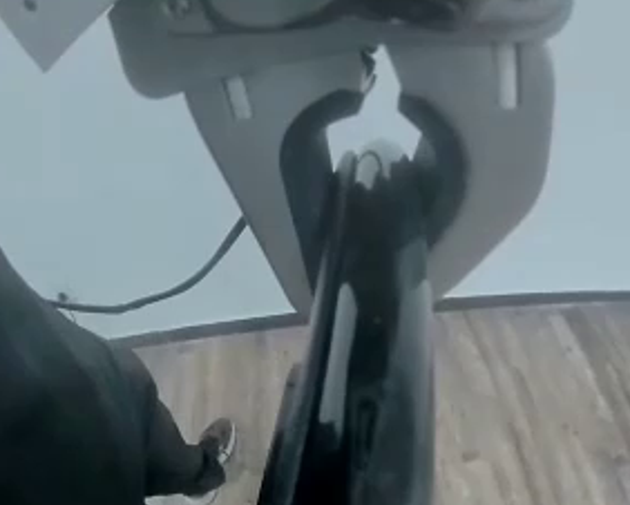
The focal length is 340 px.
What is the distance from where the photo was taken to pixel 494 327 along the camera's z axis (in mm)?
1230

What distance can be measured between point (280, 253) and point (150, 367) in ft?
4.204

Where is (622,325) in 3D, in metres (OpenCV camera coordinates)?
(1.397, 0.208, 1.221)

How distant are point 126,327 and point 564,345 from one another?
1.736m

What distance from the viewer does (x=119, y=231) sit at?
969mm

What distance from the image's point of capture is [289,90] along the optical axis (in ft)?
0.300

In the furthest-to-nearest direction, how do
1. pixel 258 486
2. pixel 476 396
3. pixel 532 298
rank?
1. pixel 532 298
2. pixel 476 396
3. pixel 258 486

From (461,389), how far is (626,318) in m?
0.999

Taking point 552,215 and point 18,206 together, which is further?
point 552,215

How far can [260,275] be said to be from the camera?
1.123 meters

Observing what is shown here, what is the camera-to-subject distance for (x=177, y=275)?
1.089 m

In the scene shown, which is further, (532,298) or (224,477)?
(532,298)

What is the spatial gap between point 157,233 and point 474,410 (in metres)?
1.153

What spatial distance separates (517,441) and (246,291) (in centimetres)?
104.2

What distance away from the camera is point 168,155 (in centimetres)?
86.4

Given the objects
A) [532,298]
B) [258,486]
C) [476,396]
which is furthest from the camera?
[532,298]

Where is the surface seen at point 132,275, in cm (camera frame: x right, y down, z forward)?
(-60.1, 4.8, 106.8)

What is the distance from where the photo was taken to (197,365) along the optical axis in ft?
3.813

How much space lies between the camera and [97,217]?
36.65 inches

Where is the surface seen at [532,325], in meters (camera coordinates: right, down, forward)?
(0.892, 0.240, 1.233)

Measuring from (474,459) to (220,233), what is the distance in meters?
1.045

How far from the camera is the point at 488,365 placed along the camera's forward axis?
1.100 m
